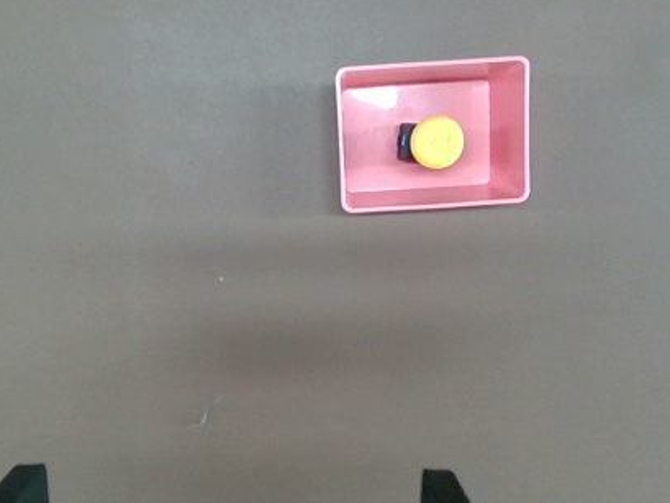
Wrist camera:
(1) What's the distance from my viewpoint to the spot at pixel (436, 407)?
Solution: 600 millimetres
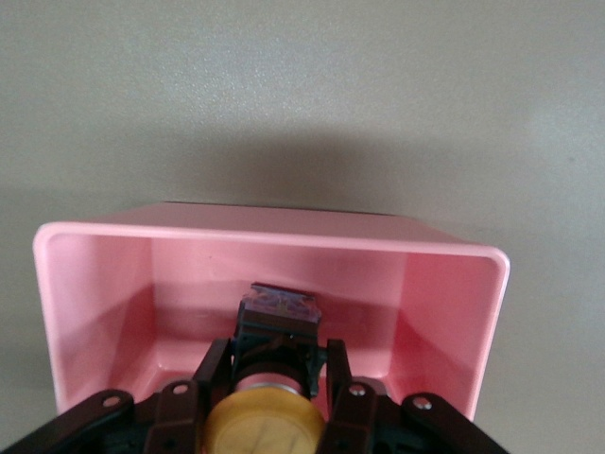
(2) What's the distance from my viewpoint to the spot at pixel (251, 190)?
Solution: 178 millimetres
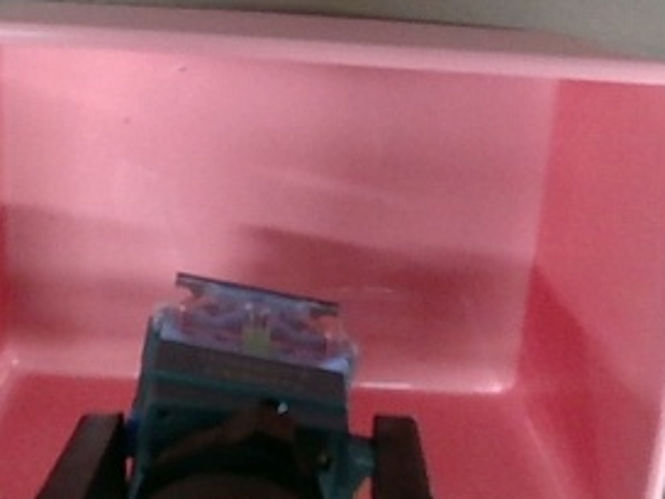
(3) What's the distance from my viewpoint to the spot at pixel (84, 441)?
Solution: 151 millimetres
